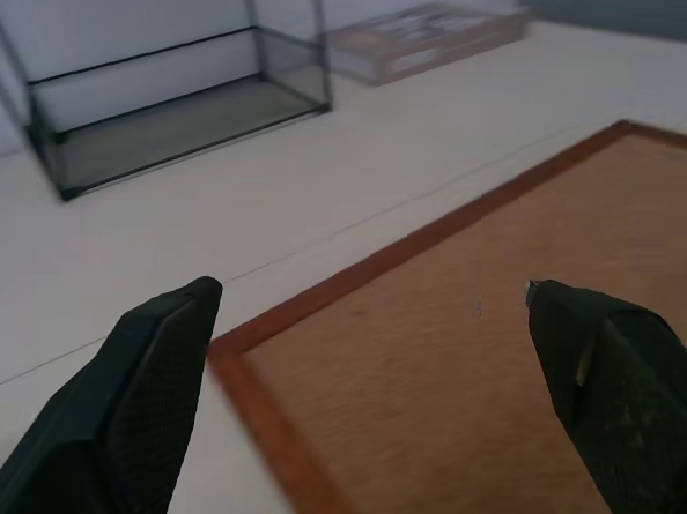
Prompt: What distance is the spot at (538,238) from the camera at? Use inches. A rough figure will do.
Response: The camera is 11 in from the spot at (538,238).

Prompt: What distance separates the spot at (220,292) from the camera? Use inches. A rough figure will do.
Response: Maybe 4 in.

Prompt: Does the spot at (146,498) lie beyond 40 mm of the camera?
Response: Yep.

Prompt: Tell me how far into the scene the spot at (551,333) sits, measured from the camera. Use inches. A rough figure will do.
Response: Somewhere near 4 in.

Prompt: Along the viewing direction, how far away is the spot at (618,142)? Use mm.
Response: 361 mm or so.

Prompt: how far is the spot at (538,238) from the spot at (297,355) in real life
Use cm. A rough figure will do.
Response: I get 16 cm.

